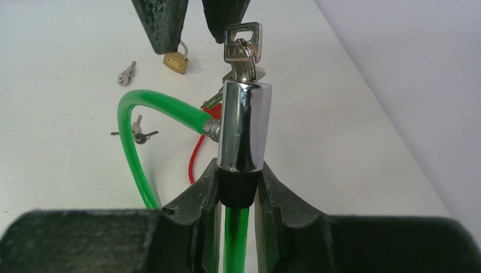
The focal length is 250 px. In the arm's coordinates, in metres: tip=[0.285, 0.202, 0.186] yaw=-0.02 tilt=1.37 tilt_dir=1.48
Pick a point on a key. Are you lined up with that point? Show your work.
Key: pixel (124, 79)
Spot straight below the gripper: (239, 164)
Gap right in the image ≈ -0.112 m
Gap up in the image ≈ 0.177 m
Image right, in the arm's axes = (cos(yaw), sin(yaw)) = (cos(-0.02), sin(-0.02)) = (1.000, -0.020)
Image up, in the arm's axes = (-sin(yaw), cos(yaw)) = (0.020, 1.000)
Move = gap right × image right + gap up × image up = -0.112 × (1.000, -0.020) + 0.177 × (0.020, 1.000) = (-0.108, 0.179) m
Goal = tip + move = (0.285, 0.202) + (-0.108, 0.179) = (0.177, 0.381) m
Length of the move = √((-0.108)² + 0.179²) = 0.209 m
Lined up (within 0.02 m)? 0.209 ≥ 0.02, so no
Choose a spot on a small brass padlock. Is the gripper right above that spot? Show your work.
Small brass padlock: pixel (176, 61)
Spot straight below the gripper: (239, 164)
Gap right in the image ≈ -0.045 m
Gap up in the image ≈ 0.217 m
Image right, in the arm's axes = (cos(yaw), sin(yaw)) = (cos(-0.02), sin(-0.02)) = (1.000, -0.020)
Image up, in the arm's axes = (-sin(yaw), cos(yaw)) = (0.020, 1.000)
Move = gap right × image right + gap up × image up = -0.045 × (1.000, -0.020) + 0.217 × (0.020, 1.000) = (-0.041, 0.218) m
Goal = tip + move = (0.285, 0.202) + (-0.041, 0.218) = (0.244, 0.420) m
Length of the move = √((-0.041)² + 0.218²) = 0.222 m
Lined up (within 0.02 m)? 0.222 ≥ 0.02, so no
